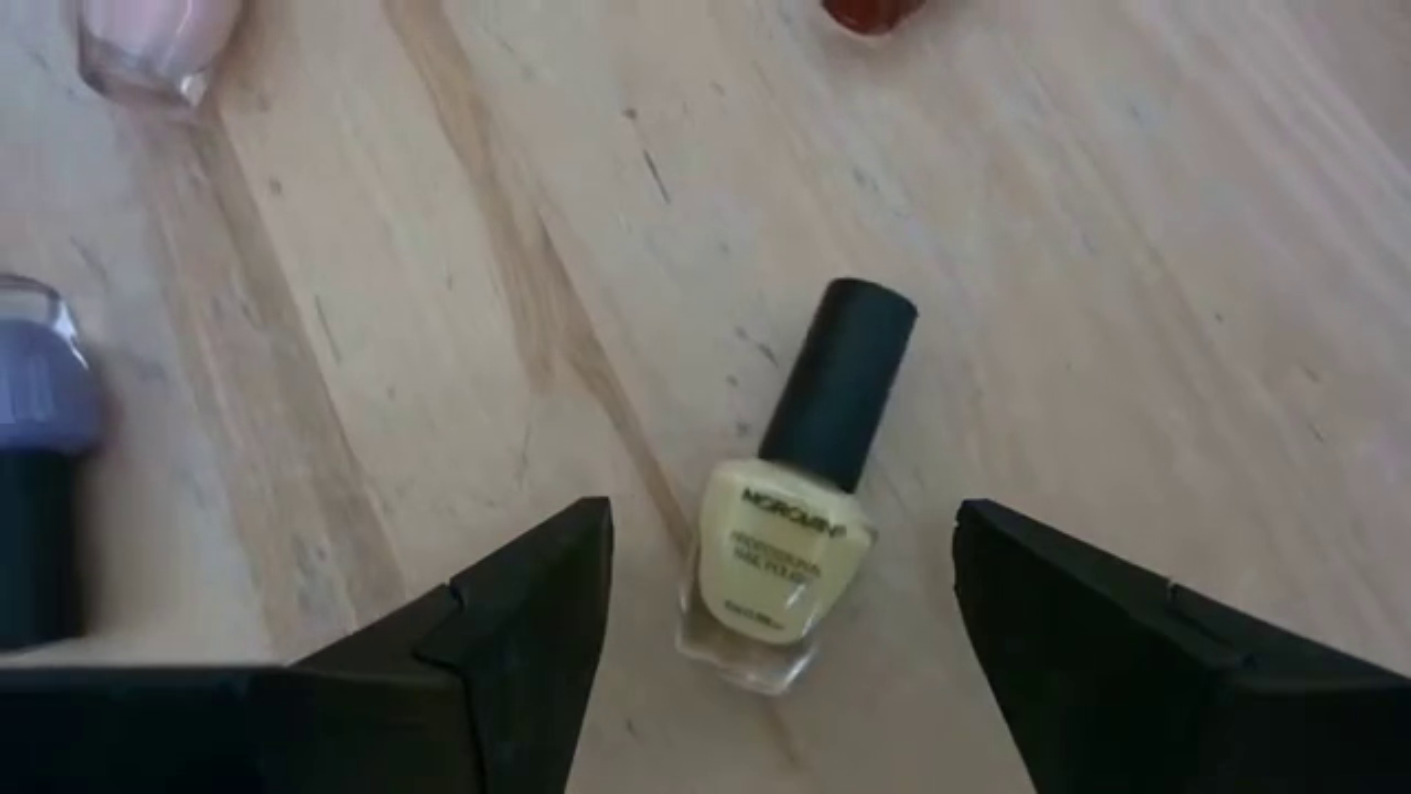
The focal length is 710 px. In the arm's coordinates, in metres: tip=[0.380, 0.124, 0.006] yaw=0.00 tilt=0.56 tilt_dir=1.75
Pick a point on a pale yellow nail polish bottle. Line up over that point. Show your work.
Pale yellow nail polish bottle: pixel (785, 530)
Going straight down, the gripper lands at: (777, 521)
Gap right in the picture: about 0.001 m
Gap up in the picture: about -0.001 m
Picture right, in the arm's axes = (cos(yaw), sin(yaw)) = (cos(0.00), sin(0.00)) = (1.000, 0.000)
Picture up, in the arm's axes = (-sin(yaw), cos(yaw)) = (0.000, 1.000)
Move = gap right * picture right + gap up * picture up = 0.001 * (1.000, 0.000) + (-0.001) * (0.000, 1.000) = (0.001, -0.001) m
Goal = tip + move = (0.380, 0.124) + (0.001, -0.001) = (0.381, 0.123) m
Length of the move = sqrt(0.001^2 + (-0.001)^2) = 0.001 m
Lined up already (within 0.02 m)? 0.001 < 0.02, so yes
